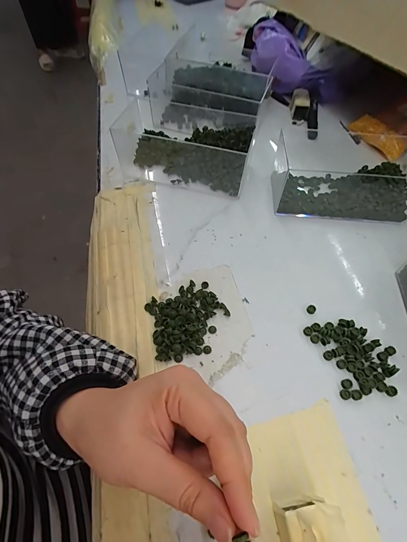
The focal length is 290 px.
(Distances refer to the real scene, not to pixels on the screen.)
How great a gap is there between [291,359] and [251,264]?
11.3cm

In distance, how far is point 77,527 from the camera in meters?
0.278

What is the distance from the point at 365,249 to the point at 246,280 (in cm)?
15.8

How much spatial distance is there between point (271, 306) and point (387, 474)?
0.163 meters

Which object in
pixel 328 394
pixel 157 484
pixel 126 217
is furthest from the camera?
pixel 126 217

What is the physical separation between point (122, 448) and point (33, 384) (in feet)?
0.286

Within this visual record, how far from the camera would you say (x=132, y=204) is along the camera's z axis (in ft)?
1.232

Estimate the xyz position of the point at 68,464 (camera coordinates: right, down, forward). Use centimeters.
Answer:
(-9.9, 14.2, 20.9)

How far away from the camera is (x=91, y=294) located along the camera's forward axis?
0.311m

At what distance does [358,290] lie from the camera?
31.5cm

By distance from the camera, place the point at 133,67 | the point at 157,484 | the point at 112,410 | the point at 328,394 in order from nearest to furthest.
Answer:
the point at 157,484
the point at 112,410
the point at 328,394
the point at 133,67

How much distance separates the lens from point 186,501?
5.66 inches

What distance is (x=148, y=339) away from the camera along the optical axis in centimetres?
27.4

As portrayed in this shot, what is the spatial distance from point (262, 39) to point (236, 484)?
646mm

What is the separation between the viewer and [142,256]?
33.0cm

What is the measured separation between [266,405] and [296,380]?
3.7 centimetres

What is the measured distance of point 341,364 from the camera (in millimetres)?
268

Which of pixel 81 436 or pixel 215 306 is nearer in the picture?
pixel 81 436

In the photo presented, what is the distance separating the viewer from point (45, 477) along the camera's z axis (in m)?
0.278

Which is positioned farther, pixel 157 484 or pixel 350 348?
pixel 350 348

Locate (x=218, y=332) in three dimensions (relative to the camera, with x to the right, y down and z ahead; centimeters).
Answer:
(1.5, 6.2, 28.6)

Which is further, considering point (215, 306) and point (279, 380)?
point (215, 306)

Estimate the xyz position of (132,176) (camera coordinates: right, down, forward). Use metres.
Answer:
(-0.101, -0.134, 0.407)
